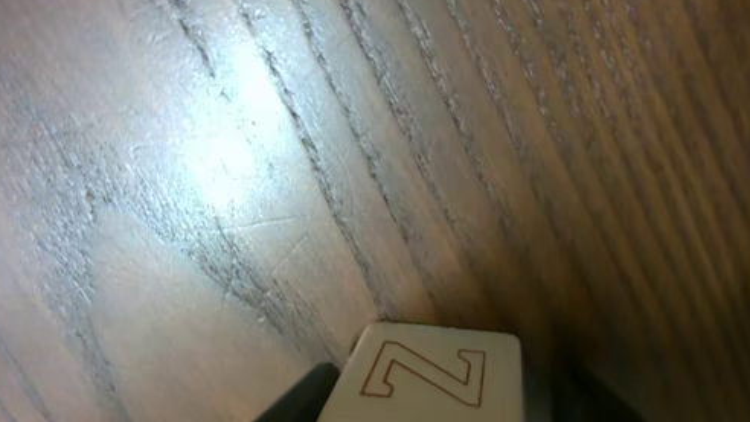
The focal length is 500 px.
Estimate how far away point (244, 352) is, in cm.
10.3
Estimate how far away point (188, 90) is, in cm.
8.8
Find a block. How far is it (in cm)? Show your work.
Location: (421, 421)
Endpoints: (323, 409), (522, 409)
Span in the image = 522 - 323 = 199 px
Actual span ≈ 2.9 cm
Distance = focal length * actual span / span in the image = 500 * 2.9 / 199 = 7.3 cm
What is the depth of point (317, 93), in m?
0.09
